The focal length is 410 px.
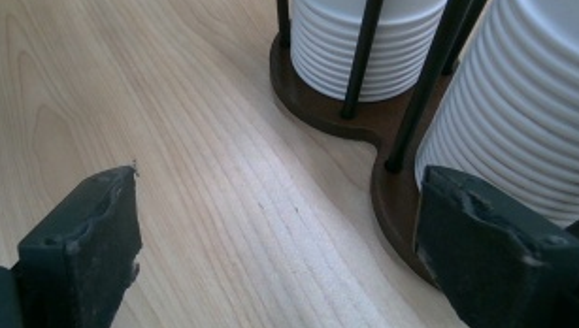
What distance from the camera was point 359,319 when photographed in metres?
0.173

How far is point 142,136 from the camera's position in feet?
0.734

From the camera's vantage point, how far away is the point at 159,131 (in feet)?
0.742

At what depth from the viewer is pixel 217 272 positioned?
0.182m

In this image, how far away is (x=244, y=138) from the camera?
0.224 metres

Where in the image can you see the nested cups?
[542,114]

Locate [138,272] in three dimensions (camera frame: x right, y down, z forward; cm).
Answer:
(-6.9, 4.9, 18.0)

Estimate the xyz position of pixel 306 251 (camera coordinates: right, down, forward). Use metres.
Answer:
(0.007, 0.040, 0.189)

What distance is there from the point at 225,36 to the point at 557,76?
0.203m

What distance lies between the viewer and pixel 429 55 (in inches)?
5.83

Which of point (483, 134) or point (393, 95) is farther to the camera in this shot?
point (393, 95)

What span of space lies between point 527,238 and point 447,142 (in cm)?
9.7

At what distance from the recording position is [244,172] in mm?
212

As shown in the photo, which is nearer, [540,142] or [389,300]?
[540,142]

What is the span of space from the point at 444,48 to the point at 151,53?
0.617 ft

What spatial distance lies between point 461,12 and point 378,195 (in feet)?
0.291

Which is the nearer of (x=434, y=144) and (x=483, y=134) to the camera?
(x=483, y=134)

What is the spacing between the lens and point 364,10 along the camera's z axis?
166mm
